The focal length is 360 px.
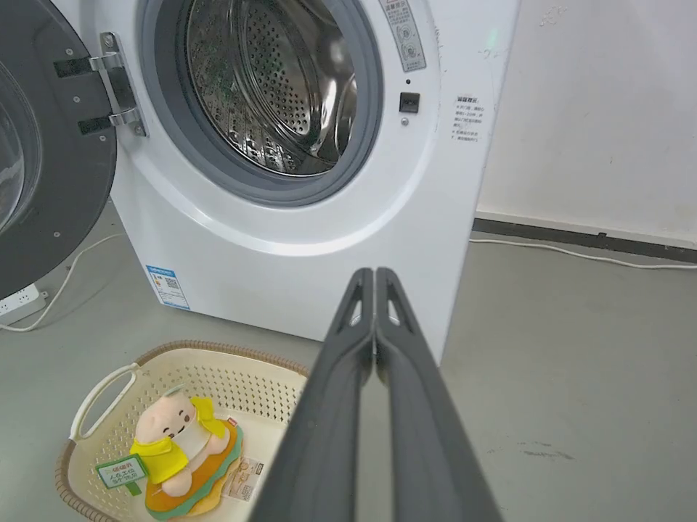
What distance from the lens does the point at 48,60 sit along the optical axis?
42.2cm

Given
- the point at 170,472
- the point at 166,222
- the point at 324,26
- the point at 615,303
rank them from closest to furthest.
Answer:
the point at 170,472, the point at 166,222, the point at 324,26, the point at 615,303

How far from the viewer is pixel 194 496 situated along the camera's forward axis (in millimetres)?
467

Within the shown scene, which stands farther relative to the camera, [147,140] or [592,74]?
[592,74]

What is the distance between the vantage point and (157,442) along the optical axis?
44.3 centimetres

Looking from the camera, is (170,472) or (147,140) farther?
(147,140)

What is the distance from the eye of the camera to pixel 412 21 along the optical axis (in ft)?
1.156

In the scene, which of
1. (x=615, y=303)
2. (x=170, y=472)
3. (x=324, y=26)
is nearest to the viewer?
(x=170, y=472)

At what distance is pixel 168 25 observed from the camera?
46.1 centimetres

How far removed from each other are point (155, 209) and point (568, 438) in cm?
78.5

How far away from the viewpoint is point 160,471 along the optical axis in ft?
1.450

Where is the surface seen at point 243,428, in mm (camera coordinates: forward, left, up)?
(588, 171, -273)

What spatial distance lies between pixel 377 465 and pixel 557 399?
347mm

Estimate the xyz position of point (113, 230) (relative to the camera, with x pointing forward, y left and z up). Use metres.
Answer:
(1.110, 0.719, 0.095)

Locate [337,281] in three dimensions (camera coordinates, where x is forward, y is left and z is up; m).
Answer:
(0.578, 0.017, -0.033)

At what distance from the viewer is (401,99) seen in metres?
0.402

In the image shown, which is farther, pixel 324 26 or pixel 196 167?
pixel 324 26

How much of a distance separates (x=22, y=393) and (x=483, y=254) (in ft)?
3.464

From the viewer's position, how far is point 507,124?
0.847 m

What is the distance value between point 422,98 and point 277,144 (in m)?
0.509

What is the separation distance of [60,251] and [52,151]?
14.9 centimetres

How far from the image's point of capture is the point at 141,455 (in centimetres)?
43.7

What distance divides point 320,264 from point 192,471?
1.073 ft
